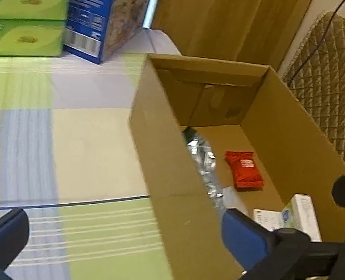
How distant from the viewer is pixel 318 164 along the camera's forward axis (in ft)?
1.414

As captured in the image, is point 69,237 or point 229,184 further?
point 229,184

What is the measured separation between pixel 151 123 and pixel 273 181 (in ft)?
0.754

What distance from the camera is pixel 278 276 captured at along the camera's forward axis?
76 millimetres

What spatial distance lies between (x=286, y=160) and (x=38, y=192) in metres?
0.354

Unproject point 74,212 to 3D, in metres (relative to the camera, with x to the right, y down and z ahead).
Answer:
(-0.115, 0.087, 0.384)

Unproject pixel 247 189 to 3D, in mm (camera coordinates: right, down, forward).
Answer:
(113, 75, 496)

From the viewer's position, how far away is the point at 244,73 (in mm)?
505

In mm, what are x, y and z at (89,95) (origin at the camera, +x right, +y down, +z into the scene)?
(-135, -73, 542)

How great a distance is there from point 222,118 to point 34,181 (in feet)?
1.052

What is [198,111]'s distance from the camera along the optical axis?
53.5 centimetres

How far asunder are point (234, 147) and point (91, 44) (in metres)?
0.314

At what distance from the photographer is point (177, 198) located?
13.73 inches

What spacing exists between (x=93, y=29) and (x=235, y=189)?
14.40 inches

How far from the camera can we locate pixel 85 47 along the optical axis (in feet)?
1.952

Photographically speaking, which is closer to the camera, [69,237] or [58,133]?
[69,237]

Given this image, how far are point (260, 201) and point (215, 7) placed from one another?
1.738 ft

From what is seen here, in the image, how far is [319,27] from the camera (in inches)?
32.92

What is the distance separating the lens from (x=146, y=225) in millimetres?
405

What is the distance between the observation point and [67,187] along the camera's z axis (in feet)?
1.330

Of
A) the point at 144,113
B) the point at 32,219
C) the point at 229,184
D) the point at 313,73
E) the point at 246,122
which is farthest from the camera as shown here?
the point at 313,73

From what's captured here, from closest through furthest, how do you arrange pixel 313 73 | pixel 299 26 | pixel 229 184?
pixel 229 184 → pixel 313 73 → pixel 299 26

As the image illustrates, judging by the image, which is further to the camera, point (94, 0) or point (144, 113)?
point (94, 0)
